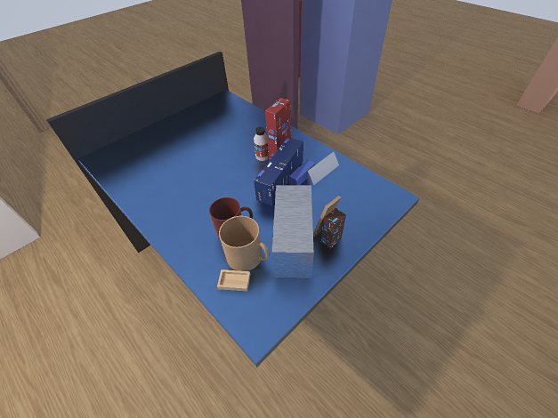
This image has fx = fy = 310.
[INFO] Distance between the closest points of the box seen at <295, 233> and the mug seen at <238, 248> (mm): 12
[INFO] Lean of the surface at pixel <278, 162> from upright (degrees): 90
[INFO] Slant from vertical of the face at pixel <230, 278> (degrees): 88
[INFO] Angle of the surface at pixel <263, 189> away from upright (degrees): 0
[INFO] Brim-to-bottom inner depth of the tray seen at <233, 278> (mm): 9
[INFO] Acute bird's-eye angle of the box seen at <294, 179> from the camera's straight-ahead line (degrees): 41
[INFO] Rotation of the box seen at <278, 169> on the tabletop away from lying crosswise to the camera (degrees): 63
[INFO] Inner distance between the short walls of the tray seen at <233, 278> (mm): 64
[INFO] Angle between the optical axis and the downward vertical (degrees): 41
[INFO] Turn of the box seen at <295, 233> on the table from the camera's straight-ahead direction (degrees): 5
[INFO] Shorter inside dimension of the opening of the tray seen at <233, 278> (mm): 37
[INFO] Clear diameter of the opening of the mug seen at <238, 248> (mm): 93
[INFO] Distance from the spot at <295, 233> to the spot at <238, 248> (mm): 142
